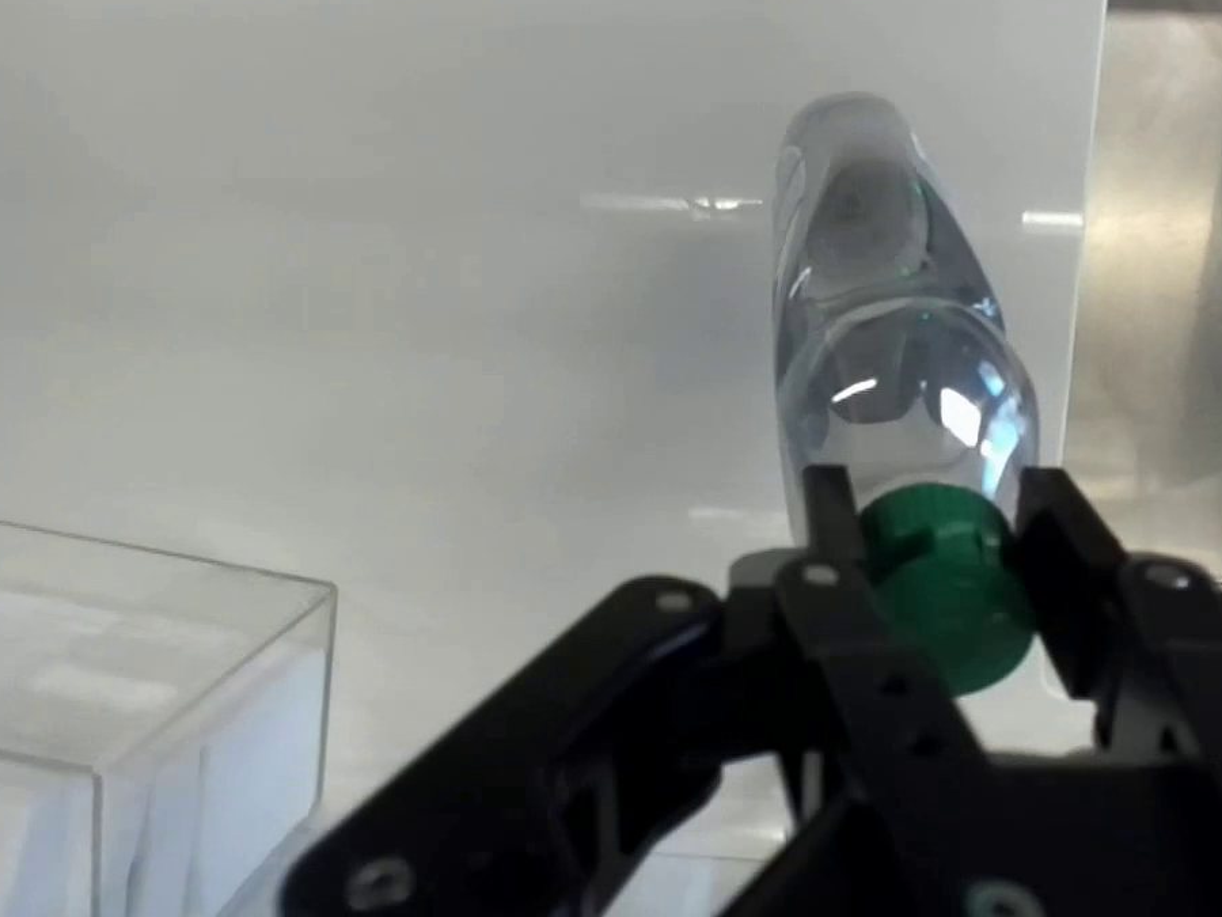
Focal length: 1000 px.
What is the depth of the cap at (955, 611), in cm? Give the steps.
Actual span: about 3.5 cm
Edges: (919, 485), (978, 691)
Apparent span = sqrt((978 - 919)^2 + (691 - 485)^2) = 214 px
Distance = focal length * actual span / apparent span = 1000 * 3.5 / 214 = 16.4 cm
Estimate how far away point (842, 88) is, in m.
0.39
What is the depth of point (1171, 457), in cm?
59.1
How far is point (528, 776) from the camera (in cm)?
9.0
